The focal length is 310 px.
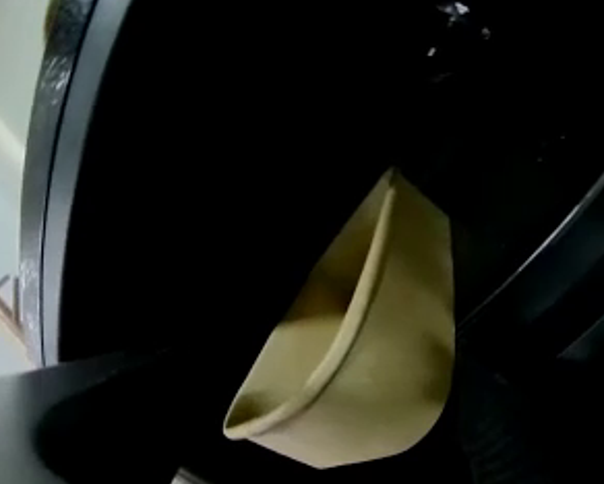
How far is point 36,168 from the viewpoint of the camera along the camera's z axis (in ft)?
0.302

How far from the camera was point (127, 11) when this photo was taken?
0.065m

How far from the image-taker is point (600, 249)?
33.1cm

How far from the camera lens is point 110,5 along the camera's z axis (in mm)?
64

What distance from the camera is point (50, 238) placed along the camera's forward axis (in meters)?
0.107

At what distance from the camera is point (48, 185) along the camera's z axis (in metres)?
0.095

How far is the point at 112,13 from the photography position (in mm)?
65

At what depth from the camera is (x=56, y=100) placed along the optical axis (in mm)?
78

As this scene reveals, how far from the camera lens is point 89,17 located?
66 millimetres
